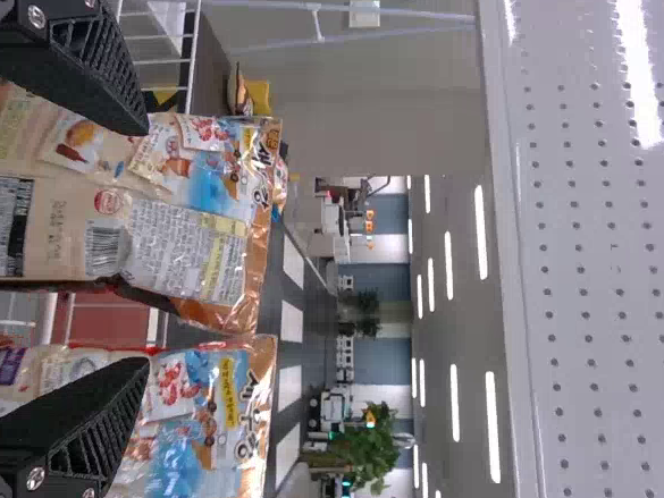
The distance from the camera to pixel column 156, row 259 is 0.276 metres.
The distance from the camera to pixel column 6, row 399 is 0.219 metres.
The distance from the camera to pixel column 559, row 134 is 0.336 metres.
The distance from the camera to pixel column 168, row 168 is 0.282 metres.
The distance from the camera to pixel column 380, row 106 is 1.702 metres.
The distance from the camera to pixel column 355, row 90 is 1.629 metres.
